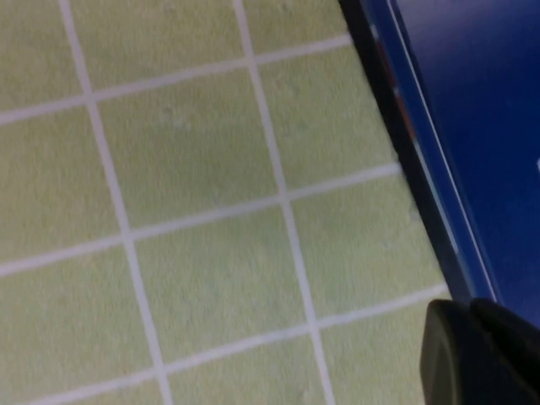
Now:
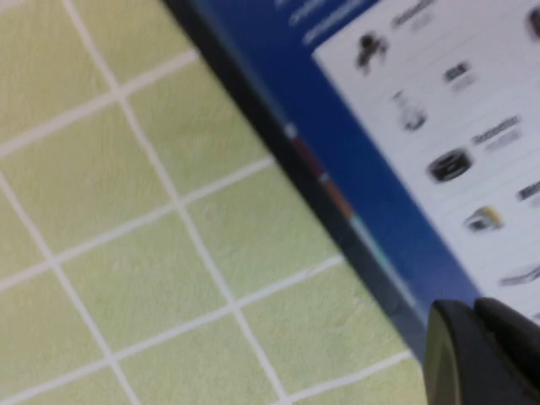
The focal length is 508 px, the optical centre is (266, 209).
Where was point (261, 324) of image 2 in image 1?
[306, 221]
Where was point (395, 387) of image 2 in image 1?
hidden
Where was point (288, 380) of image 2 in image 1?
[319, 290]
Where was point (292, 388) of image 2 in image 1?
[322, 301]
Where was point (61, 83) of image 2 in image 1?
out of view
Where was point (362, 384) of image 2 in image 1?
[397, 311]
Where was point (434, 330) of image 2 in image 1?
on the gripper
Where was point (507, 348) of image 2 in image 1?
on the gripper
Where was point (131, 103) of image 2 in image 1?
out of view
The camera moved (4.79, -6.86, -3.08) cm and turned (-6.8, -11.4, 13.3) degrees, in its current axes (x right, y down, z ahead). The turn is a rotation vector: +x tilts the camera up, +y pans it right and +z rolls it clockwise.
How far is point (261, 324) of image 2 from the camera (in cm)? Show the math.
Match in image 1: (306, 221)
Lens distortion: small
Without the rotation = (306, 221) rotated by (6.8, 11.4, -13.3) degrees = (405, 138)
Shift in y = 138 − 324 = -186 px
Pixels from centre = 138 − 209 = -71 px
Depth = (focal length × move down − pixels from centre × move ahead) ÷ shift = (508 × (-6.86) − (-71) × (-3.08)) ÷ (-186) = (-3484.88 − 218.68) ÷ (-186) = -3703.56 ÷ (-186) = 19.9 cm
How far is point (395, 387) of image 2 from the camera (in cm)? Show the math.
Match in image 1: hidden, so can't triangulate
Estimated depth ≈ 20.0 cm
